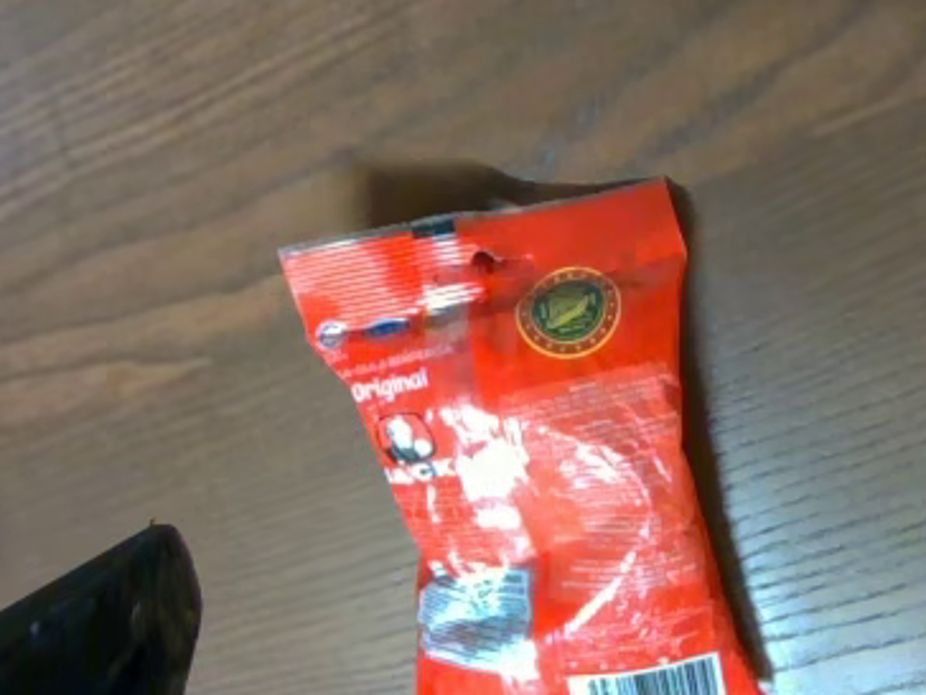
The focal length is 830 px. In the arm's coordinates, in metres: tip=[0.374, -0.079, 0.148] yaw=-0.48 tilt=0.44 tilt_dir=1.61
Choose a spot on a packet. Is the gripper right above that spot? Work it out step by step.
Packet: pixel (489, 319)
Spot straight below the gripper: (710, 371)
Error right in the image ≈ -0.058 m
Error up in the image ≈ 0.017 m
Image right, in the arm's axes = (cos(yaw), sin(yaw)) = (cos(-0.48), sin(-0.48)) = (0.887, -0.462)
Image up, in the arm's axes = (-sin(yaw), cos(yaw)) = (0.462, 0.887)
Move = error right × image right + error up × image up = -0.058 × (0.887, -0.462) + 0.017 × (0.462, 0.887) = (-0.044, 0.042) m
Target = tip + move = (0.374, -0.079) + (-0.044, 0.042) = (0.330, -0.037) m
Length of the move = √((-0.044)² + 0.042²) = 0.061 m
Lined up (within 0.02 m)? 0.061 ≥ 0.02, so no
